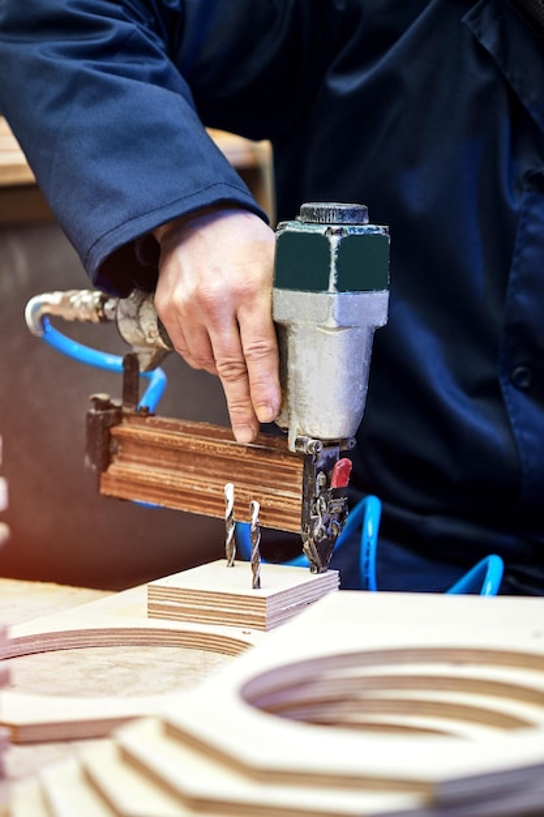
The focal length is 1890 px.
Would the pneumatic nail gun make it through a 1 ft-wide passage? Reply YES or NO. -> YES
